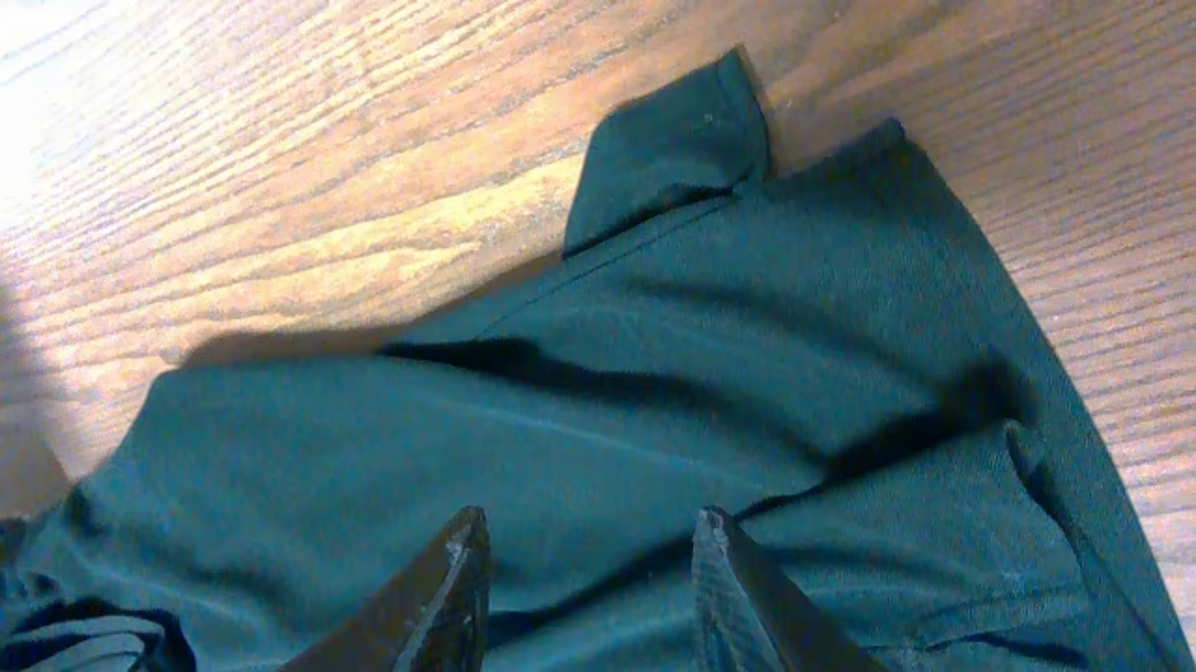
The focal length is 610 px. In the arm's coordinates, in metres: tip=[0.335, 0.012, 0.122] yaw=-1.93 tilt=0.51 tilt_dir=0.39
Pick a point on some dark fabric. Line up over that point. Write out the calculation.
Dark fabric: pixel (774, 361)
Spot straight below the gripper: (723, 411)
Error right in the image: about 0.016 m
Error up in the image: about 0.019 m
Image right, in the arm's axes = (cos(yaw), sin(yaw)) = (cos(-1.93), sin(-1.93)) = (-0.352, -0.936)
Image up, in the arm's axes = (-sin(yaw), cos(yaw)) = (0.936, -0.352)
Move = error right * image right + error up * image up = 0.016 * (-0.352, -0.936) + 0.019 * (0.936, -0.352) = (0.012, -0.022) m
Goal = tip + move = (0.335, 0.012) + (0.012, -0.022) = (0.347, -0.010) m
Distance to move = sqrt(0.012^2 + (-0.022)^2) = 0.025 m
Already lined up (within 0.02 m)? 0.025 >= 0.02, so no
